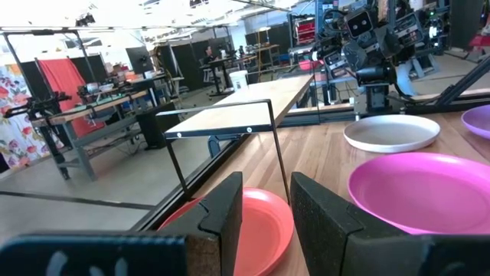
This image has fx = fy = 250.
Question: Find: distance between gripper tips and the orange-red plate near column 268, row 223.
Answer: That's about 278 millimeters.

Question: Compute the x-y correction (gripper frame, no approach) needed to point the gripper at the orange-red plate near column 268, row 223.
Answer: It's 21 millimeters to the right and 186 millimeters down in the gripper's frame.

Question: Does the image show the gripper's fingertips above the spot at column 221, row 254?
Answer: Yes.

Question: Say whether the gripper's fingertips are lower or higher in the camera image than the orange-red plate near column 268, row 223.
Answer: The gripper's fingertips are higher in the camera image.

